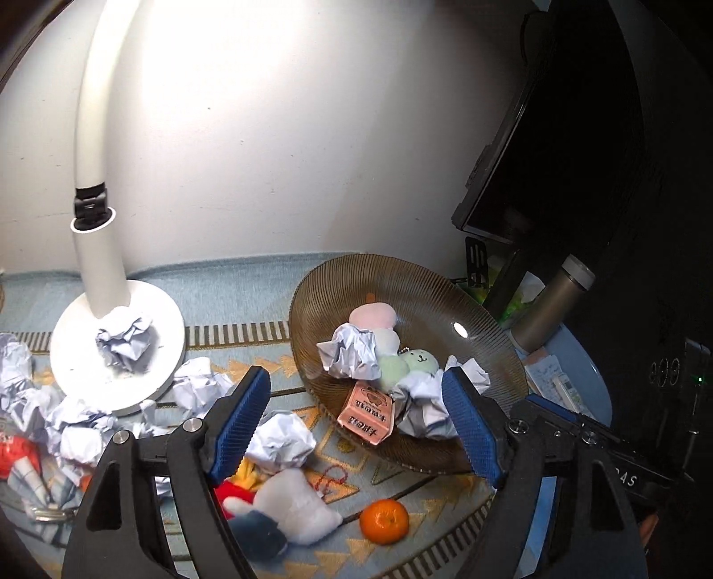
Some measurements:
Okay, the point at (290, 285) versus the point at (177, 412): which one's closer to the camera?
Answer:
The point at (177, 412)
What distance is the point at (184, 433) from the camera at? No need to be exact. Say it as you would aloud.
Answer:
Six centimetres
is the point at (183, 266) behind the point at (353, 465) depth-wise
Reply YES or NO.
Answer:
YES
